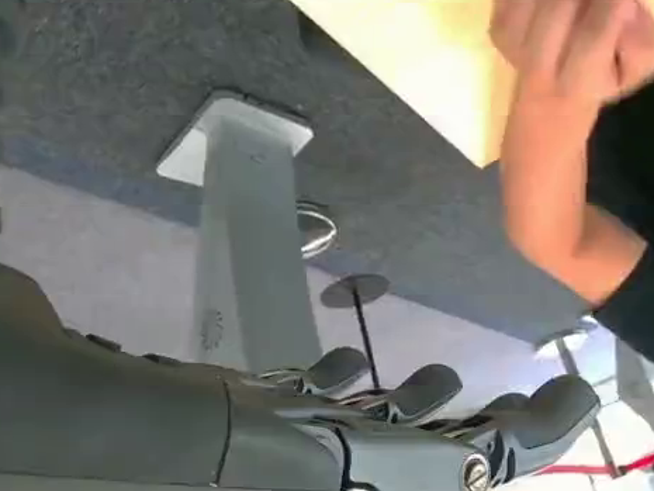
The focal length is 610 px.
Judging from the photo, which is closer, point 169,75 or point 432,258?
point 169,75

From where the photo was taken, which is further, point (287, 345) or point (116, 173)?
point (116, 173)

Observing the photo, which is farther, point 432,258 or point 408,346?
point 408,346

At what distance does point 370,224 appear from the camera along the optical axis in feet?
6.84

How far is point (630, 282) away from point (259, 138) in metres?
1.14

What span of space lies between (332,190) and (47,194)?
765 mm

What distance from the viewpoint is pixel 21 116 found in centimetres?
142.0

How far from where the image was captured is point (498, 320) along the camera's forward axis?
10.391 ft

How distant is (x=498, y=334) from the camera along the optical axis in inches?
132.17

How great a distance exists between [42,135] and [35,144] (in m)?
0.04

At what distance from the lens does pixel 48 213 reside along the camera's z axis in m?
1.74

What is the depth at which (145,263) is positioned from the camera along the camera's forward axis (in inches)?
80.46

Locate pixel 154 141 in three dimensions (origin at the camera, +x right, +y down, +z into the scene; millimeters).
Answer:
(-416, -255, 1564)

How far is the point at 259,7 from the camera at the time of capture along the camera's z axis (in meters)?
1.27

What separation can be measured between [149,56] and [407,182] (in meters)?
0.87

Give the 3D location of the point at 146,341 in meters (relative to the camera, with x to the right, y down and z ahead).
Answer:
(-0.710, 0.386, 2.552)

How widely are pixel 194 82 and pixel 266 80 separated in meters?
0.16

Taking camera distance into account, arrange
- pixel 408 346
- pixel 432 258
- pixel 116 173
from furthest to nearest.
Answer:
pixel 408 346, pixel 432 258, pixel 116 173

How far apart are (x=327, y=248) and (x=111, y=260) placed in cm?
69.3

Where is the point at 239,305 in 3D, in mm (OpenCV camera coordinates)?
(-170, 122, 1258)

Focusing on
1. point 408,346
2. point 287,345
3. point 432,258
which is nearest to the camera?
point 287,345

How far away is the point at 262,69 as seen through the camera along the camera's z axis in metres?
1.42

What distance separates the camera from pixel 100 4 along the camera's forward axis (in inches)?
47.79
